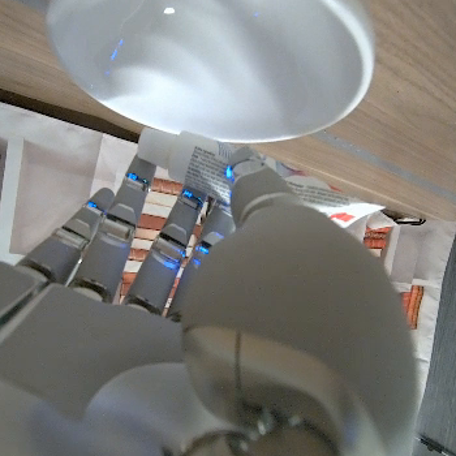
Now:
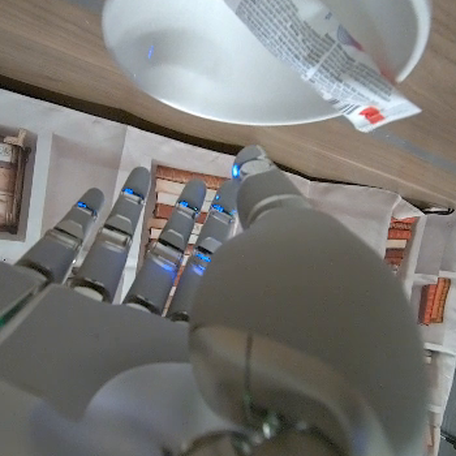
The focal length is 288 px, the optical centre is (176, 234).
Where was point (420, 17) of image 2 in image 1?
[362, 49]
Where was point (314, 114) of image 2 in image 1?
[277, 133]
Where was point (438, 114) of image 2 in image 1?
[404, 132]
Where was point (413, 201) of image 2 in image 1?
[387, 211]
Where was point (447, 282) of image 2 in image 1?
[420, 289]
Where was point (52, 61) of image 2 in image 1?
[21, 67]
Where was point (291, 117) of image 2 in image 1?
[255, 136]
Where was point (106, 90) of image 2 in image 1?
[79, 97]
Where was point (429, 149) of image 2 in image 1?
[398, 164]
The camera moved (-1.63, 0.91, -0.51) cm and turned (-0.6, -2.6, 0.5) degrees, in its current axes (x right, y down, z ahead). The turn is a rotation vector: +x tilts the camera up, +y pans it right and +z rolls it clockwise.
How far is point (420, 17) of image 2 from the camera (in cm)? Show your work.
In image 1: (362, 49)
Lens distortion: small, but non-square pixels can throw off triangulation
Estimated depth ≈ 9.4 cm
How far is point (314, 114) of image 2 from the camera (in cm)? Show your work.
In image 1: (277, 133)
Lens distortion: small, but non-square pixels can throw off triangulation
Estimated depth ≈ 17.9 cm
